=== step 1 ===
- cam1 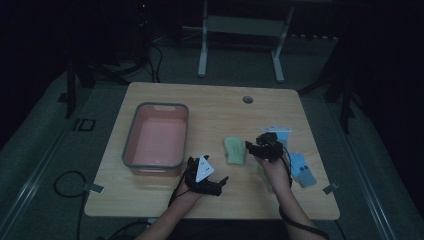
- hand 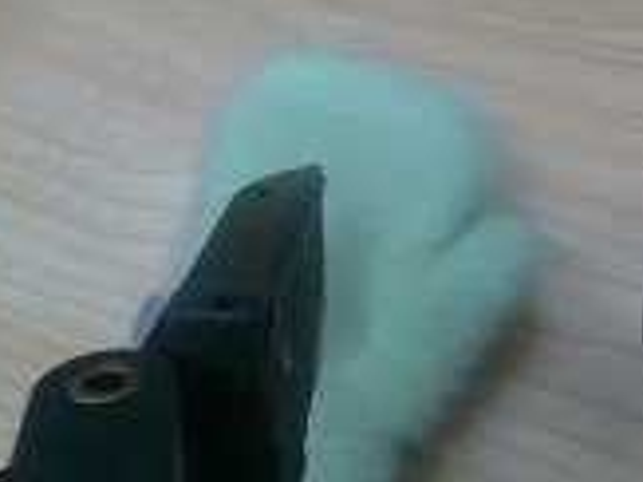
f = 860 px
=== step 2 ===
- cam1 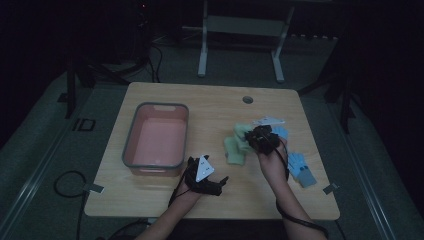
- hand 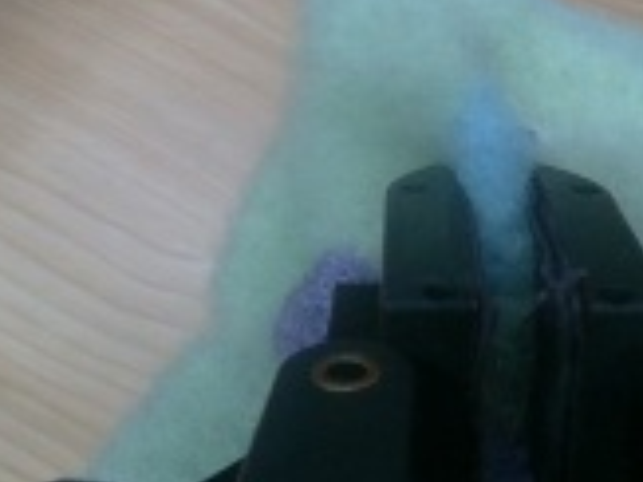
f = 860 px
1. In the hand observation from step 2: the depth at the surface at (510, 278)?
9.5 cm
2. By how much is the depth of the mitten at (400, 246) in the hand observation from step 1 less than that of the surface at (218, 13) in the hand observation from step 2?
10.3 cm
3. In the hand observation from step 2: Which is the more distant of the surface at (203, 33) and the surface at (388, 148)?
the surface at (203, 33)
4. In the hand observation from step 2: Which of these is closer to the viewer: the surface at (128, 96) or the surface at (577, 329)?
the surface at (577, 329)
